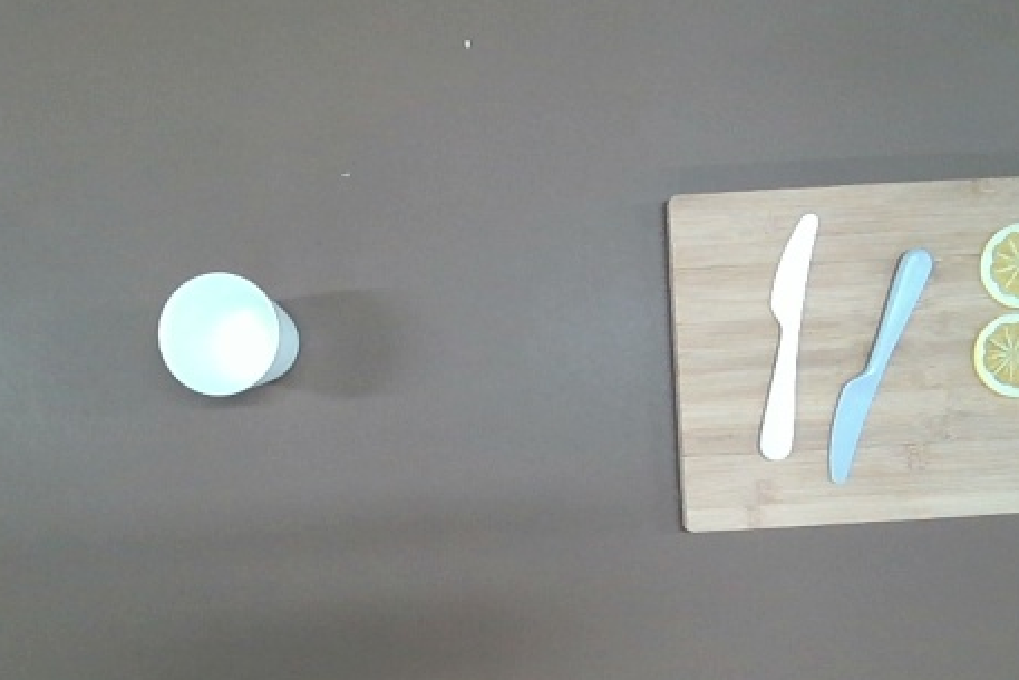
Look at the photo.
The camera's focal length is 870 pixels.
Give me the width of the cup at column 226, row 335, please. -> 80 mm
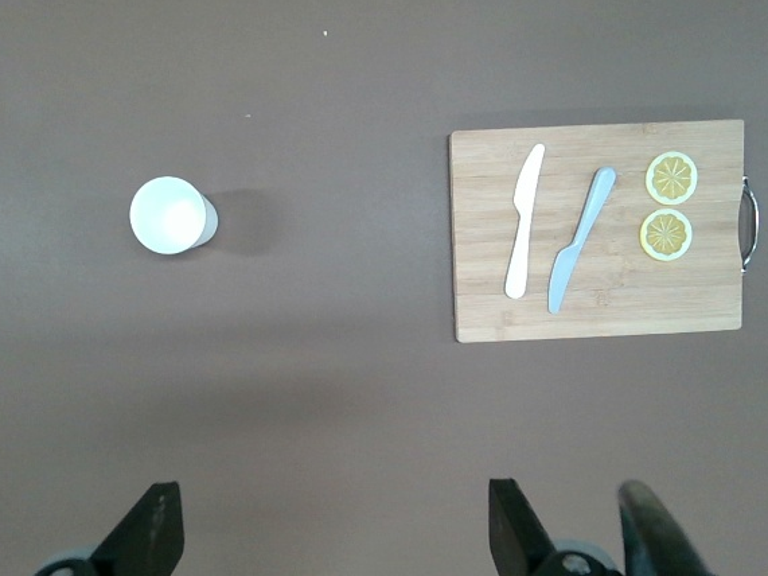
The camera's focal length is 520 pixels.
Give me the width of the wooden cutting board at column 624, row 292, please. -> 329 mm
